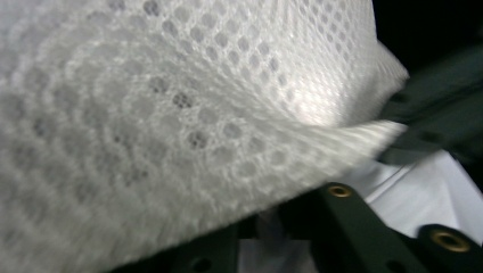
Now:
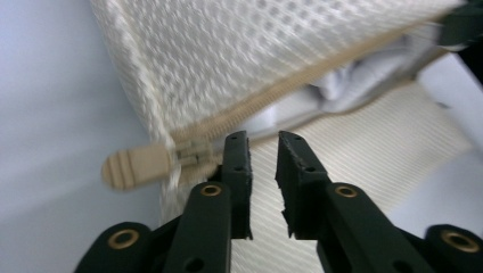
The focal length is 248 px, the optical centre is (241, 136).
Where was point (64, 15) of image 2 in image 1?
out of view
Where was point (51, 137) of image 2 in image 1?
out of view
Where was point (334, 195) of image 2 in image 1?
on the gripper
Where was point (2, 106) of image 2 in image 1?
out of view
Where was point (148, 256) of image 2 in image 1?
on the gripper
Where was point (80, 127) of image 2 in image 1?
out of view
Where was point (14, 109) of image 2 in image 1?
out of view
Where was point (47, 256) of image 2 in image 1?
out of view
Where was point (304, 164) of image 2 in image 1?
on the gripper
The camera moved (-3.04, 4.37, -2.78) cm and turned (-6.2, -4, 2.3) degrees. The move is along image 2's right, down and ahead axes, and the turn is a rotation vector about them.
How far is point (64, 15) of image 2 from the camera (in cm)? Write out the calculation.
In image 1: out of view, so can't triangulate
Depth ≈ 12.9 cm
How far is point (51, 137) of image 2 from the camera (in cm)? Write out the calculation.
In image 1: out of view, so can't triangulate
Depth ≈ 11.0 cm
